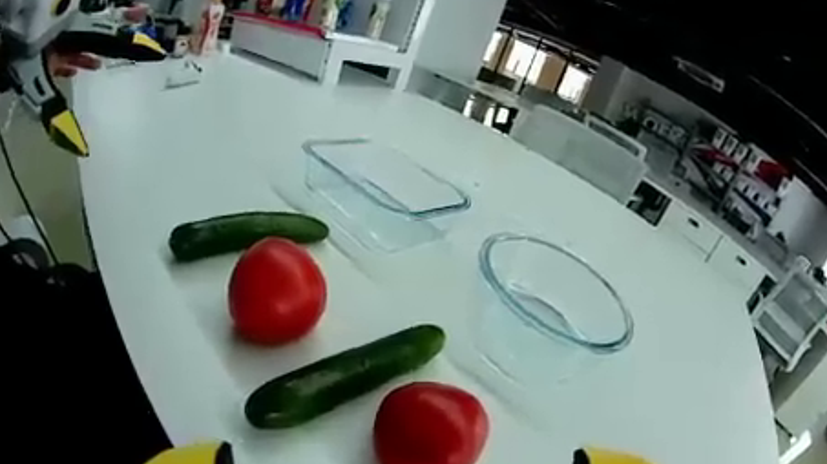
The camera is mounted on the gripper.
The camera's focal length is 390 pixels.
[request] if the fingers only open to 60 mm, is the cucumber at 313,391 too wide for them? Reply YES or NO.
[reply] NO
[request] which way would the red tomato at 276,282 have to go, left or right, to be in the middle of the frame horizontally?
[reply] right
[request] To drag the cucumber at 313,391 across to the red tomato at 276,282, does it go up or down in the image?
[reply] up
